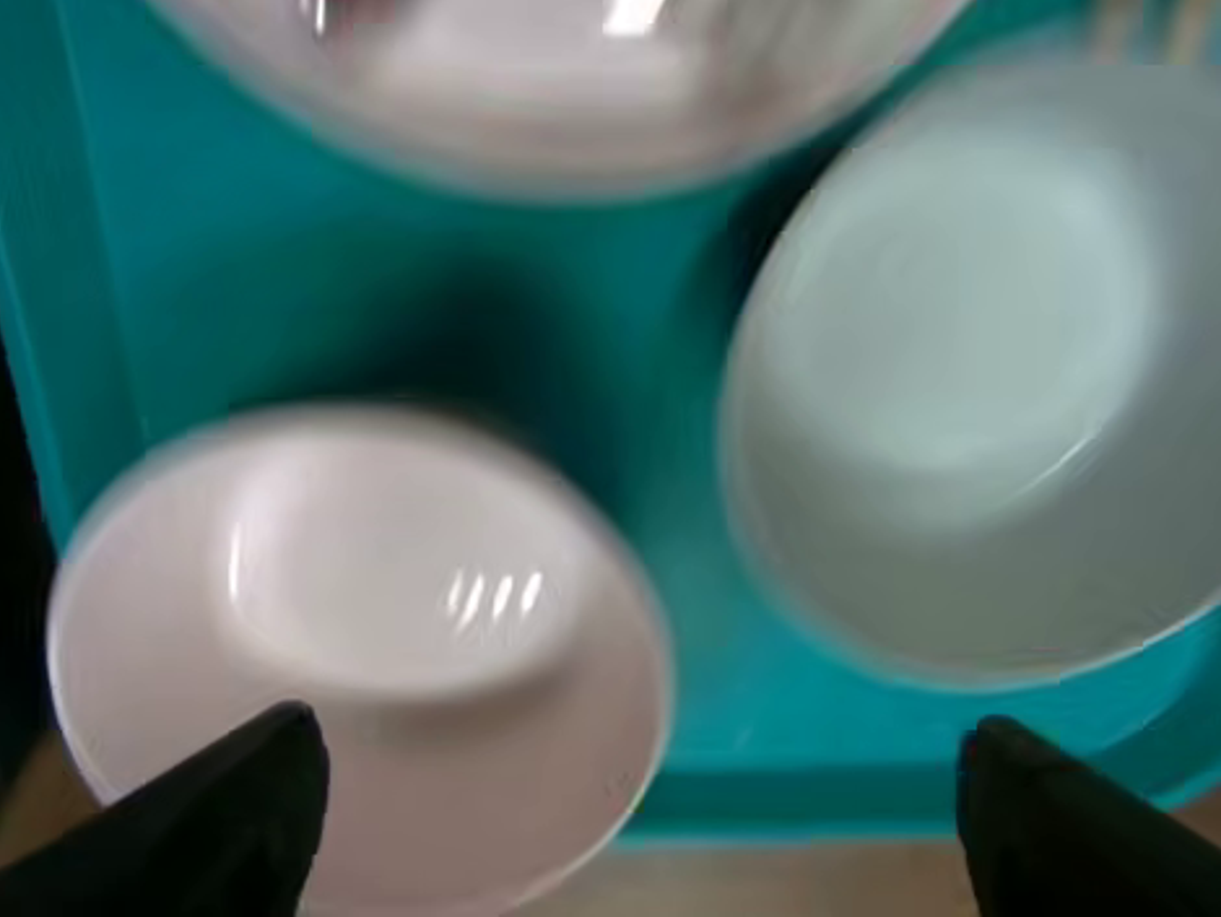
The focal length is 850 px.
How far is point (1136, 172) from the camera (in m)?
0.169
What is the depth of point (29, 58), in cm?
16.0
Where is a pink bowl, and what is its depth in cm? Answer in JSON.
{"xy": [362, 642], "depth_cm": 21.0}
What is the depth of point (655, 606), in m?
0.216
